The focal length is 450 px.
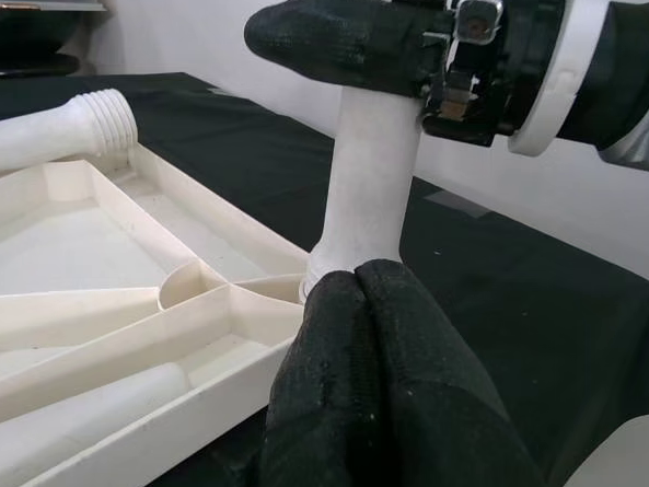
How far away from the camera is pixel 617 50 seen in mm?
133

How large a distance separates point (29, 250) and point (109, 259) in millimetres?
53

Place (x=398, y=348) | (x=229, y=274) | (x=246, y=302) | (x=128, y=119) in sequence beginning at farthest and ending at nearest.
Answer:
(x=128, y=119), (x=229, y=274), (x=246, y=302), (x=398, y=348)

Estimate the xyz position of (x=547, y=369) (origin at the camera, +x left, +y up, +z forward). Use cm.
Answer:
(-12.8, -7.2, 25.3)

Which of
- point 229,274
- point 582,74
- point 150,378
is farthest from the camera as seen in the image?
point 229,274

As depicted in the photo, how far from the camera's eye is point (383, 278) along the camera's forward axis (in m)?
0.08

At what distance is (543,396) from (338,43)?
207 millimetres

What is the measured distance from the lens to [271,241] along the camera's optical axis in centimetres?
29.4

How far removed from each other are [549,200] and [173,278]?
1.208ft

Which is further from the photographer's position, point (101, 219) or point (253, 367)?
point (101, 219)

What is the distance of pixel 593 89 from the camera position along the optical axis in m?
0.14

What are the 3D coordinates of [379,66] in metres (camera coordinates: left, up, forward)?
(-0.018, 0.059, 0.146)

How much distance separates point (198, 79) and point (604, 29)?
793 mm

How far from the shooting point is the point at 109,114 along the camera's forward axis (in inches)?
14.73

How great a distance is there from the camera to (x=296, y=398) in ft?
0.20

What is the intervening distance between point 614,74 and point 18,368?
26.9cm

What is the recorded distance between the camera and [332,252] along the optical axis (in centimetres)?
20.4

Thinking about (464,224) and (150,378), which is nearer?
(150,378)

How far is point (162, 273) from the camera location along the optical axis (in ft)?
0.93

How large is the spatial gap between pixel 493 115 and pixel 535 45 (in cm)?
2.5

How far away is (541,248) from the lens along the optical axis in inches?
14.84

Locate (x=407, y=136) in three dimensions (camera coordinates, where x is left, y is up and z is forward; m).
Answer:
(-0.032, 0.041, 0.169)

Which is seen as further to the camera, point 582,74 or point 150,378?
point 150,378
